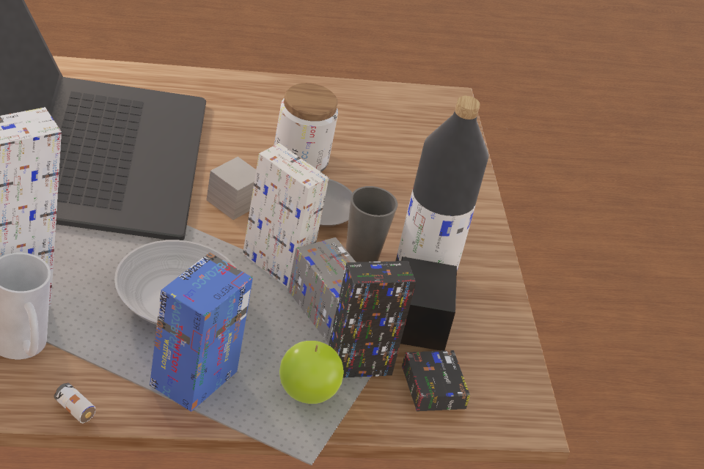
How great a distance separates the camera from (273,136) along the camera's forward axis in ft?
8.14

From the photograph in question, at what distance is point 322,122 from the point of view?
2356mm

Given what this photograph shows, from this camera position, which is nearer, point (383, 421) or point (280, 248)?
point (383, 421)

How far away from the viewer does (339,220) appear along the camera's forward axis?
2.34 m

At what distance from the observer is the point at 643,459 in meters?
3.26

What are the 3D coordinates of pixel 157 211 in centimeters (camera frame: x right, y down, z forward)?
(-27.6, -3.3, 227.8)

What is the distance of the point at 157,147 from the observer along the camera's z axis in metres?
2.39

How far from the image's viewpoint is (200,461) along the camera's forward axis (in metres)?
3.06

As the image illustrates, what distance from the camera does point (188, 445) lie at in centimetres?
199.0

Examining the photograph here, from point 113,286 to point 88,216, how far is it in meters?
0.13

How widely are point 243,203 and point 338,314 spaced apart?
0.32m

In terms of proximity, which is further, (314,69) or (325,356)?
(314,69)

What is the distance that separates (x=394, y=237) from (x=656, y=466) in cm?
116.0

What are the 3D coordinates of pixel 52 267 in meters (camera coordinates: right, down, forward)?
(-0.386, 0.042, 2.070)

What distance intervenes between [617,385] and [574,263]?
1.268ft

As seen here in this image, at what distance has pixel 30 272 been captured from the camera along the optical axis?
79.96 inches

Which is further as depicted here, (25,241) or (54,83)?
(54,83)
